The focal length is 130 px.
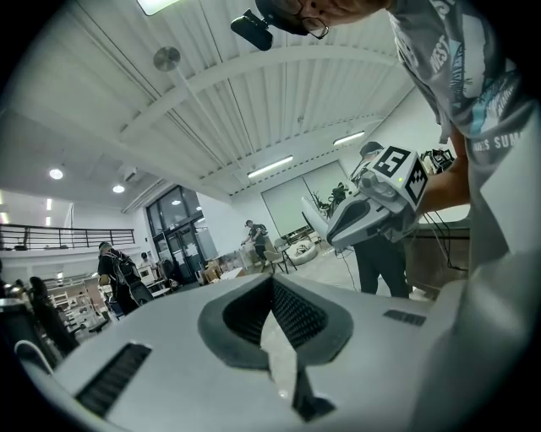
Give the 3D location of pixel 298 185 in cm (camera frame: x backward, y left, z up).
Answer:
(-466.9, -110.2, 100.2)

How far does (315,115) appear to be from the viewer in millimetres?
2132

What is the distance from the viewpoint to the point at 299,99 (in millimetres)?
1622

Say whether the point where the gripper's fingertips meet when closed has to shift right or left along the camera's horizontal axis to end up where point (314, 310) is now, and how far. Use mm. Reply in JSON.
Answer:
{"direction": "right", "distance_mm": 18}

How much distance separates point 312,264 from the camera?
2.849 meters

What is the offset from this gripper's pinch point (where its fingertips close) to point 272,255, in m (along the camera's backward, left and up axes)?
(-2.655, -0.060, -0.932)

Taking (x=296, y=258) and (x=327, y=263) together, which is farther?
(x=296, y=258)

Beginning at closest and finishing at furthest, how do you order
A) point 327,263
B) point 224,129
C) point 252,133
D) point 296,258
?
point 224,129
point 252,133
point 327,263
point 296,258

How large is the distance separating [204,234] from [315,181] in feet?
16.127

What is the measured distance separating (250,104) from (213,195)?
248.4 cm

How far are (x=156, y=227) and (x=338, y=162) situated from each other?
29.214 ft

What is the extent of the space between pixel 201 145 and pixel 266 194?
308.2cm

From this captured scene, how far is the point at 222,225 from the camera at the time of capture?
451.6cm

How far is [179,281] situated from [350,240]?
268.16 inches

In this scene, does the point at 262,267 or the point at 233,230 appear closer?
the point at 262,267

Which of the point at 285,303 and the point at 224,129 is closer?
the point at 285,303

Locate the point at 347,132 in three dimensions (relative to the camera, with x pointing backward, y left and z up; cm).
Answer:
(-317.7, -238.3, 246.0)

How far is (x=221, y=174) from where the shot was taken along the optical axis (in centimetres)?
267.9

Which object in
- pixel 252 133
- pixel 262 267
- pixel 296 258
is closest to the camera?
pixel 252 133

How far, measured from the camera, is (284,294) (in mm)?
86

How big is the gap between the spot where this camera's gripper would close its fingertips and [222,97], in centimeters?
191.0

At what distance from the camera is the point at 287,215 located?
4561 millimetres

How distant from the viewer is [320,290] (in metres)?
0.073

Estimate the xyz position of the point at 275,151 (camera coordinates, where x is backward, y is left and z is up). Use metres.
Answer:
(-2.777, -0.148, 1.399)

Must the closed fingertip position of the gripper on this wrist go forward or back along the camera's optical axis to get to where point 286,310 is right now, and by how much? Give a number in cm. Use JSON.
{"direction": "back", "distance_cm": 3.0}

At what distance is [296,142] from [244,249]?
3.547 m

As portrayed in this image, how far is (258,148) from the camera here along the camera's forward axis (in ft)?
8.516
